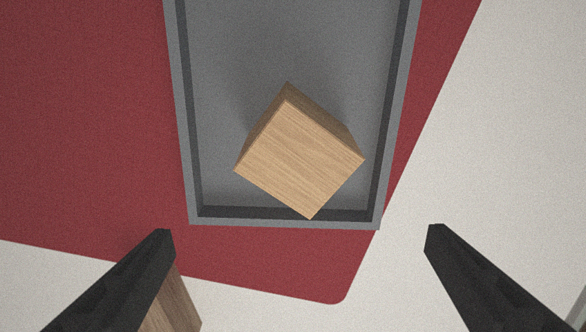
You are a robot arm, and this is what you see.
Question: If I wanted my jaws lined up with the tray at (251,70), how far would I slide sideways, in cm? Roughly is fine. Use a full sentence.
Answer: The left/right displacement of the tray at (251,70) relative to the tool tip is 3cm to the left.

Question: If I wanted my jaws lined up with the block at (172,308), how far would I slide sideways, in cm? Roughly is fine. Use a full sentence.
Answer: The left/right displacement of the block at (172,308) relative to the tool tip is 10cm to the left.

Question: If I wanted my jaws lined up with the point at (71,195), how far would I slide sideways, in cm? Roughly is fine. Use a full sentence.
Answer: The left/right displacement of the point at (71,195) relative to the tool tip is 18cm to the left.

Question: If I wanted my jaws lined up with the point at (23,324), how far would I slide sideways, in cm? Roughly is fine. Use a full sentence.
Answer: The left/right displacement of the point at (23,324) relative to the tool tip is 27cm to the left.

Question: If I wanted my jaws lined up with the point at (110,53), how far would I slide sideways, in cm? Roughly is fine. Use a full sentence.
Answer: The left/right displacement of the point at (110,53) relative to the tool tip is 12cm to the left.

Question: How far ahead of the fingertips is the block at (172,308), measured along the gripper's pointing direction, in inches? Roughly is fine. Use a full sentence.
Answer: To be level with the block at (172,308), the gripper must still advance 3in.

